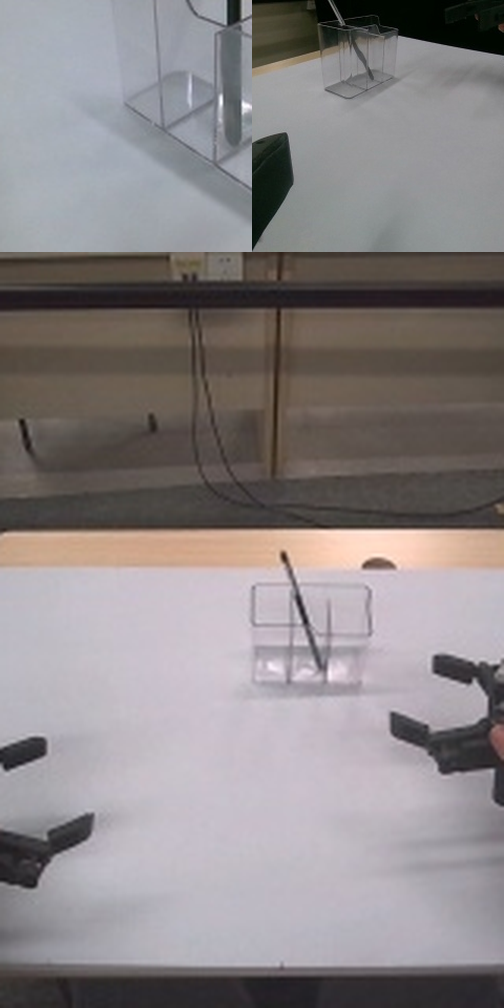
pixel 226,188/the organizer at 246,65 closer to camera:
the organizer at 246,65
pixel 84,103 depth:
30.5cm
pixel 192,144 depth value:
25.2cm
distance camera to pixel 74,57:
35.8cm
pixel 57,98 depth beyond pixel 200,3:
7.2cm
pixel 224,211 camera distance:
22.1cm
